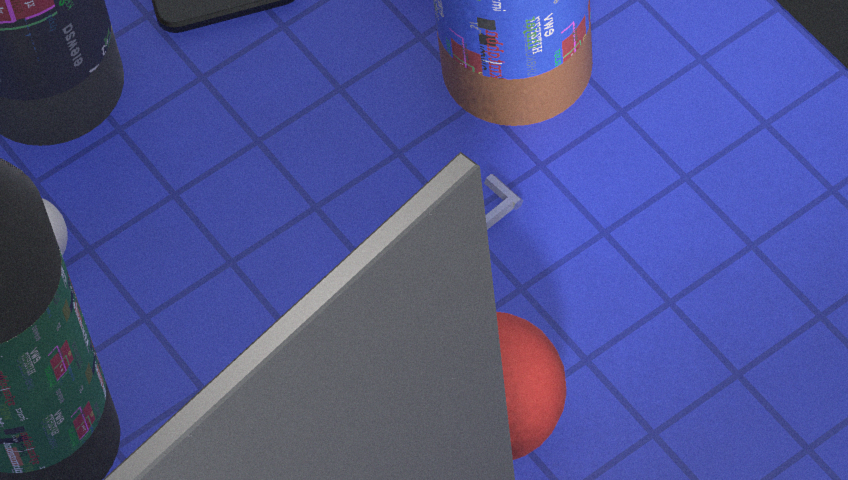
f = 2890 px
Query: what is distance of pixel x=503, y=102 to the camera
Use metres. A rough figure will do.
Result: approximately 1.4 meters
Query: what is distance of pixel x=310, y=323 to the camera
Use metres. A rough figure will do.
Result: approximately 0.8 meters
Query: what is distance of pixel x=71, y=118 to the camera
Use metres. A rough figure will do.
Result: approximately 1.4 meters
